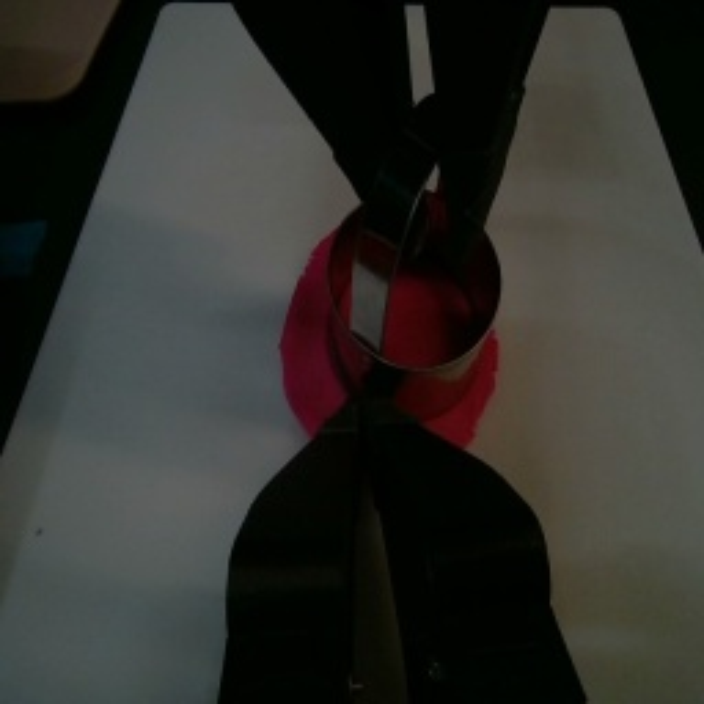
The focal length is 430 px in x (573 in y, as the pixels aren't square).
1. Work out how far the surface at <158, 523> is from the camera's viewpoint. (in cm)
14.5
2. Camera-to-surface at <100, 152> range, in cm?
21.3
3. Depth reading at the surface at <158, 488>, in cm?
15.0
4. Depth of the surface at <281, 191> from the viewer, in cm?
20.1
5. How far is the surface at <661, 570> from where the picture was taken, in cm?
14.0
